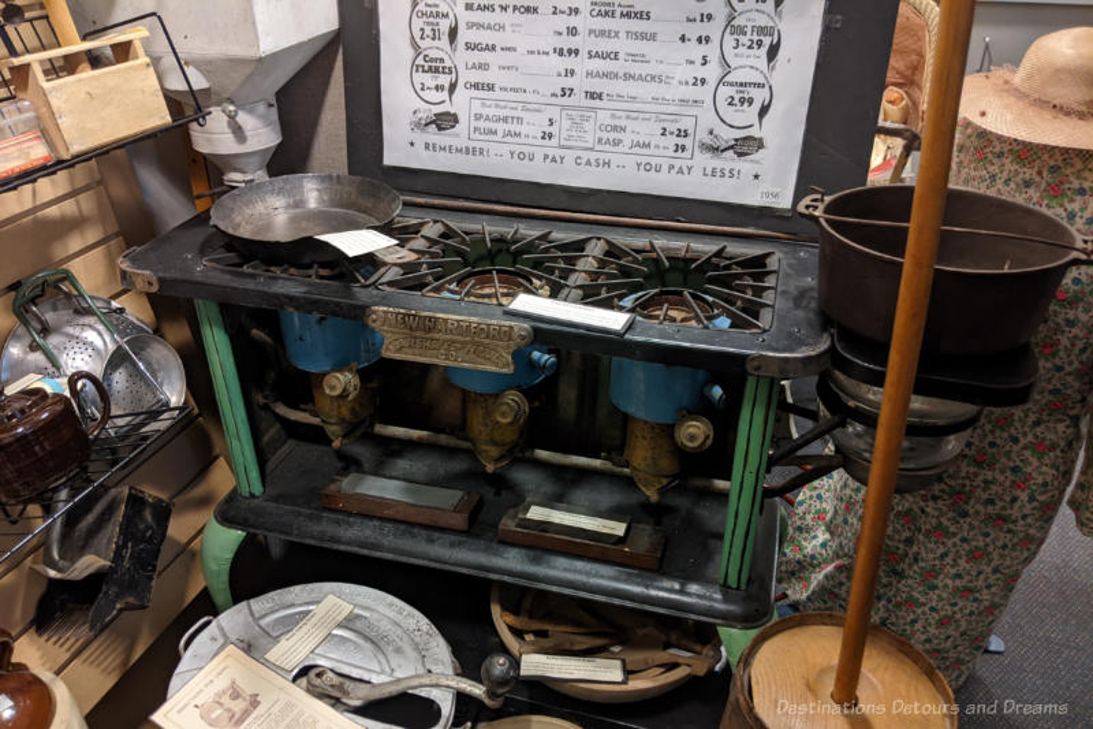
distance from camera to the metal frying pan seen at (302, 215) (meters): 1.502
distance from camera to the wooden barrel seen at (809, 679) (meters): 1.108
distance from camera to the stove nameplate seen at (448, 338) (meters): 1.295
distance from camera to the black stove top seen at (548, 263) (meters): 1.446
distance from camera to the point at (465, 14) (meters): 1.508
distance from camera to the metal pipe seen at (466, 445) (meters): 1.624
